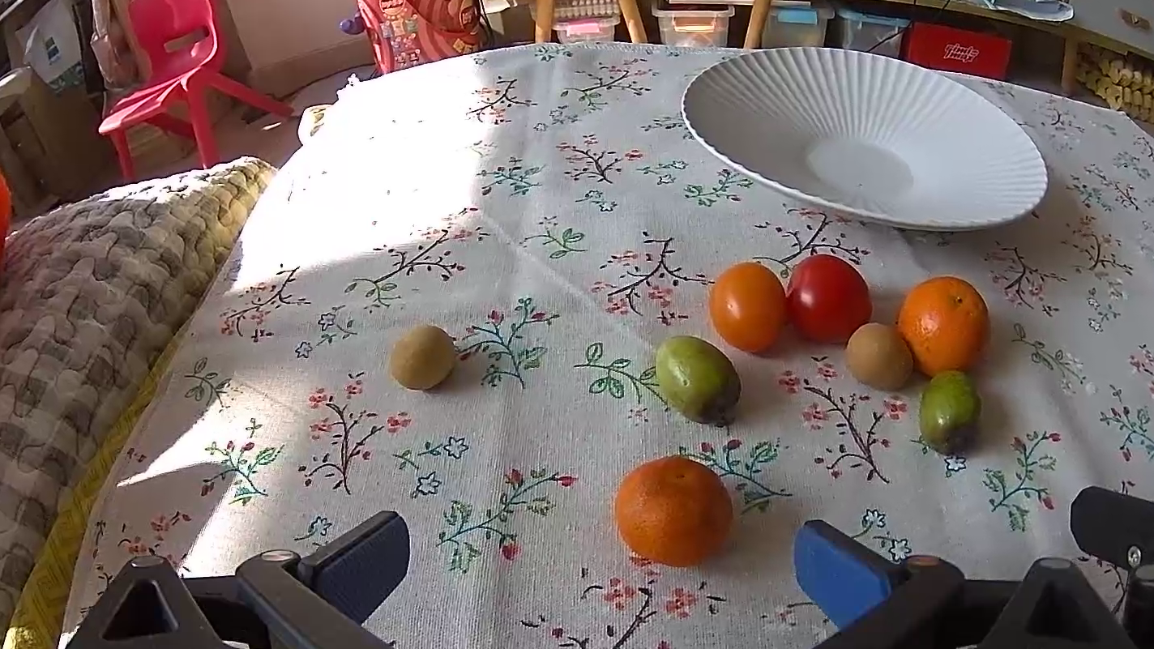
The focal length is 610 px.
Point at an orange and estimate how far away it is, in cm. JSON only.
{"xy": [672, 510], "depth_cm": 17.5}
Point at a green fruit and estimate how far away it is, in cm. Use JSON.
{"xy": [699, 382], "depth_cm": 21.5}
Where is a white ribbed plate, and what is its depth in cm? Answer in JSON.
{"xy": [870, 137], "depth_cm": 33.6}
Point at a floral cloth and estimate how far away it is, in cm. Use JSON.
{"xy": [532, 202], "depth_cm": 32.2}
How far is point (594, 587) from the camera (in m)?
0.190
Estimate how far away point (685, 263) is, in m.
0.281
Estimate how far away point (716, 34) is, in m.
1.132
